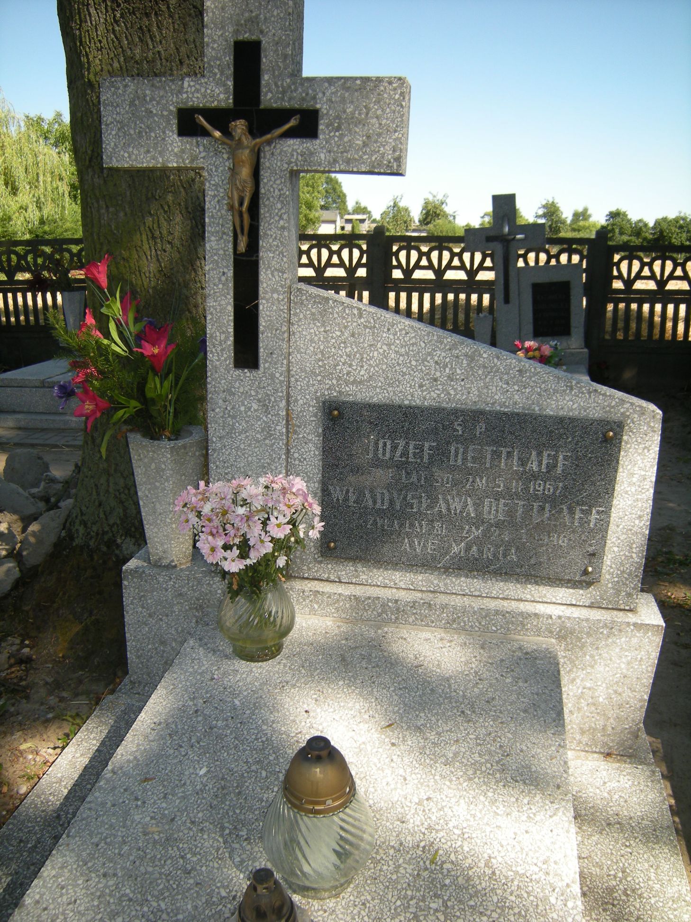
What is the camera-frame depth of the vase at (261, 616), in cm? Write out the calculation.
Edges: (266, 588), (265, 661)
Actual size across the view ≈ 13.6 cm
Apparent size = √((266 - 265)² + (661 - 588)²) = 73 px
Focal length ≈ 750 px
Distance = focal length × actual size / apparent size = 750 × 13.6 / 73 = 139.7 cm
